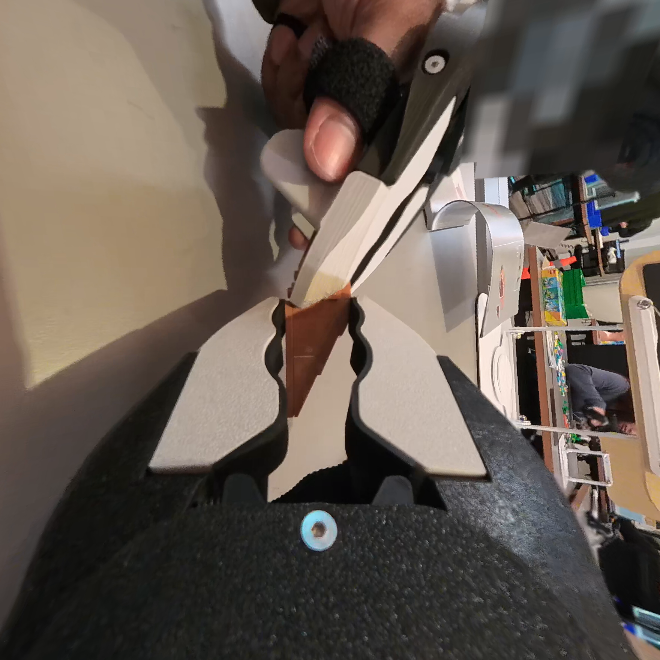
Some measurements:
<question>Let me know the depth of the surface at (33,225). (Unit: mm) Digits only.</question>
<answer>100</answer>
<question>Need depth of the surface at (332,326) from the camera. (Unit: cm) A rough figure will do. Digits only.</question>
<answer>13</answer>
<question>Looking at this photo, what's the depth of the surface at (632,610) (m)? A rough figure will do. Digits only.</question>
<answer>2.48</answer>
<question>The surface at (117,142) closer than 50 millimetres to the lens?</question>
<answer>no</answer>
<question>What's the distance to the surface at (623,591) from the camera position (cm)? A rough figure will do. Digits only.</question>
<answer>250</answer>
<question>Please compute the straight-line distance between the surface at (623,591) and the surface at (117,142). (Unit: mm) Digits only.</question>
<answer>3924</answer>
